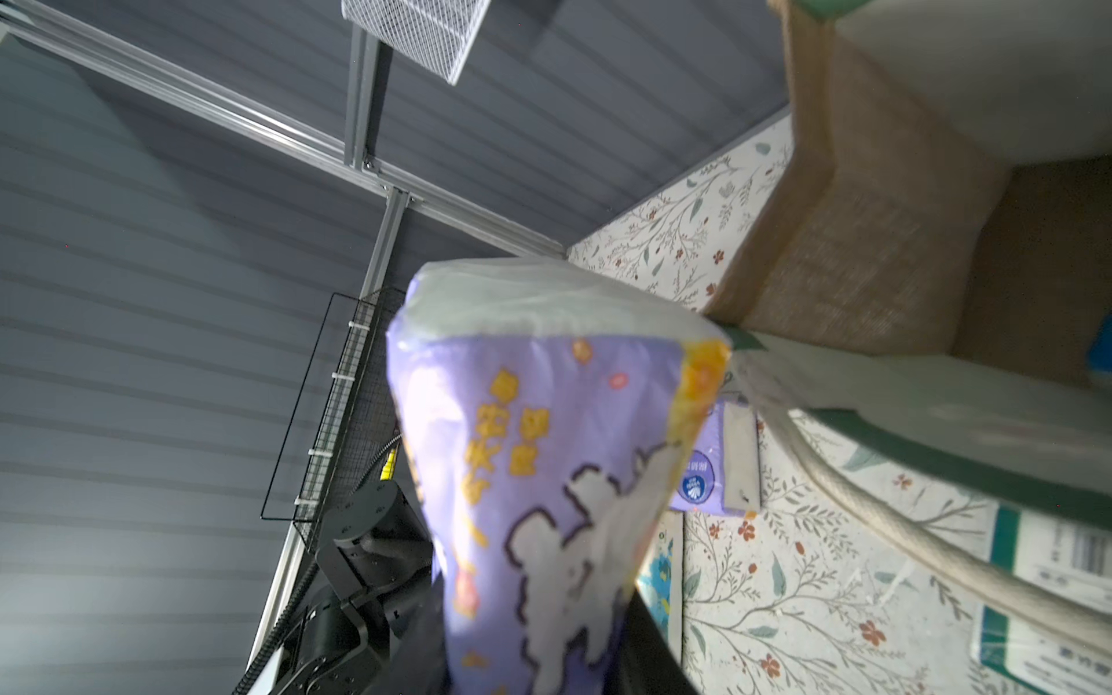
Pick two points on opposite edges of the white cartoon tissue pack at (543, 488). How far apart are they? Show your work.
Physical size: about 4.2 cm
Edges: (404, 434), (654, 532)
Apparent size = sqrt((654 - 404)^2 + (532 - 434)^2) = 269 px
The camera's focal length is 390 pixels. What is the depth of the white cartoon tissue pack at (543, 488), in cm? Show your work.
Depth = focal length * physical size / apparent size = 390 * 4.2 / 269 = 6.1 cm
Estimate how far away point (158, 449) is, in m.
0.574
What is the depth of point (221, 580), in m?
0.591
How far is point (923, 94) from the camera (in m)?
0.219
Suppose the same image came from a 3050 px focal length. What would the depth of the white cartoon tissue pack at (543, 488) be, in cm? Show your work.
Depth = focal length * physical size / apparent size = 3050 * 4.2 / 269 = 47.6 cm
